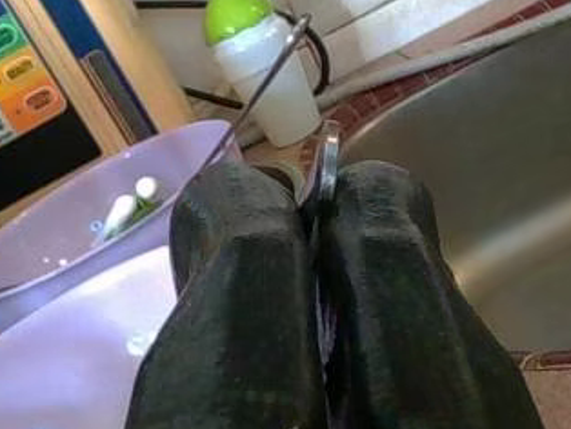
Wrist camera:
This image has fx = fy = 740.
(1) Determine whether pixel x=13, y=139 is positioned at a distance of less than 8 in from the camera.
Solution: No
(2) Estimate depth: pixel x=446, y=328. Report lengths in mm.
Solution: 67 mm
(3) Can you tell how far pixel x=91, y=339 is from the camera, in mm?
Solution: 259 mm
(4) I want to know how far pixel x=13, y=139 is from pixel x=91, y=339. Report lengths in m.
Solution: 0.181 m
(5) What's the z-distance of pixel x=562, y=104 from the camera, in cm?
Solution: 50.6 cm
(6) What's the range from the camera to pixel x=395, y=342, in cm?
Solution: 6.6 cm
